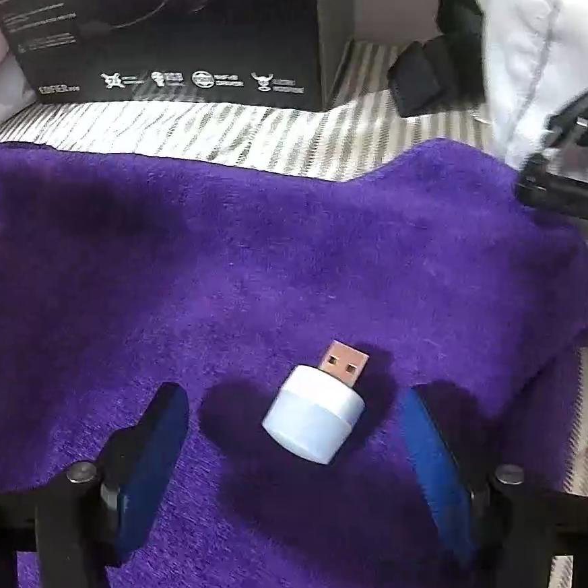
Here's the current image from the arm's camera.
Need to know how long the white charger at x=314, y=411 is before moving on. Tell me briefly.
Estimated 3.6 cm.

The white charger at x=314, y=411 from the purple towel at x=281, y=579, distance? Tell me briefly.
It's about 5.5 cm.

